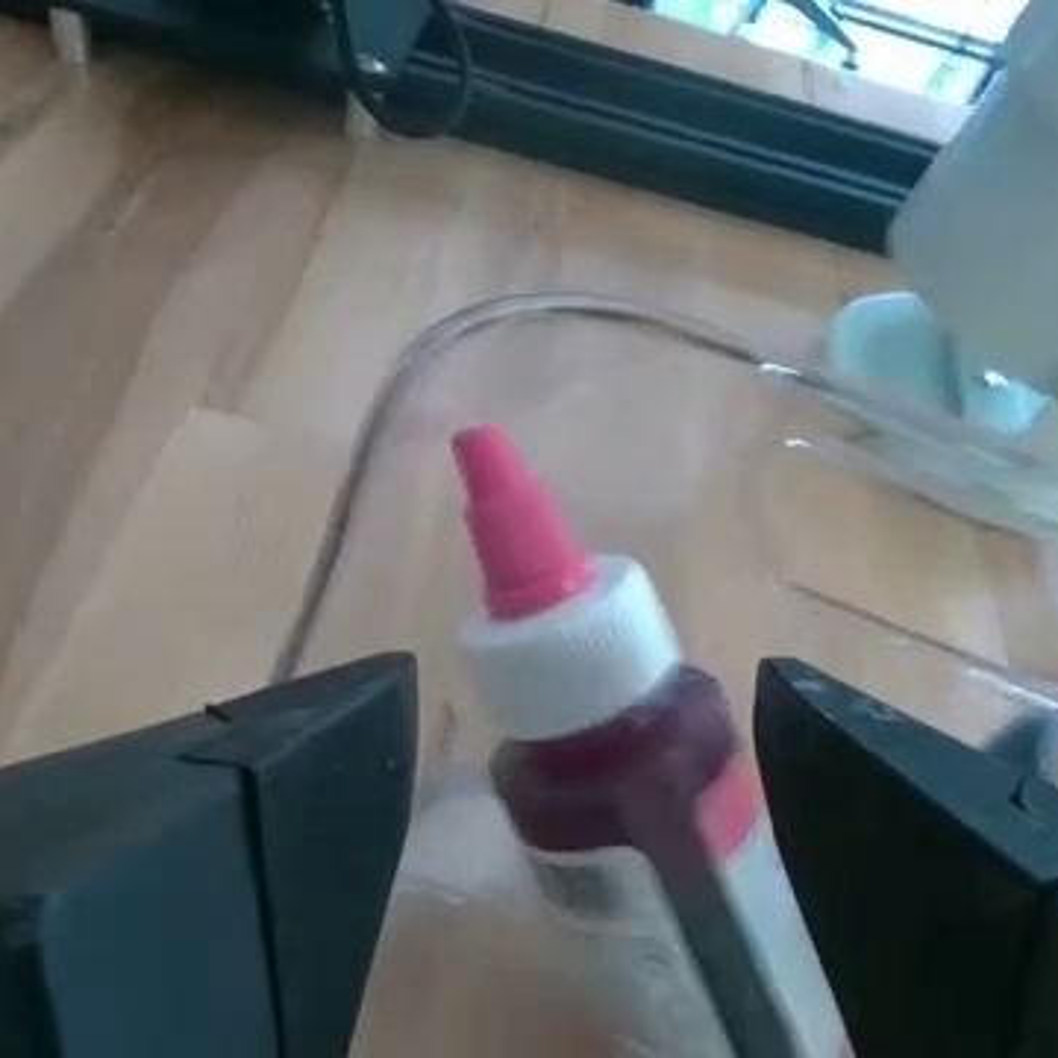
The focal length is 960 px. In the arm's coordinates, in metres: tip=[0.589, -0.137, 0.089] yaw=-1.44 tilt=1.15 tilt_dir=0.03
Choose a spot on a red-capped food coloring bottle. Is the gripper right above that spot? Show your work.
Red-capped food coloring bottle: at (580, 692)
Going straight down, the gripper lands at: (575, 744)
Gap right in the image ≈ 0.000 m
Gap up in the image ≈ 0.005 m
Image right, in the arm's axes = (cos(yaw), sin(yaw)) = (cos(-1.44), sin(-1.44)) = (0.130, -0.991)
Image up, in the arm's axes = (-sin(yaw), cos(yaw)) = (0.991, 0.130)
Move = gap right × image right + gap up × image up = 0.000 × (0.130, -0.991) + 0.005 × (0.991, 0.130) = (0.005, 0.001) m
Target = tip + move = (0.589, -0.137) + (0.005, 0.001) = (0.594, -0.136) m
Length of the move = √(0.005² + 0.001²) = 0.005 m
Lined up (within 0.02 m)? 0.005 < 0.02, so yes
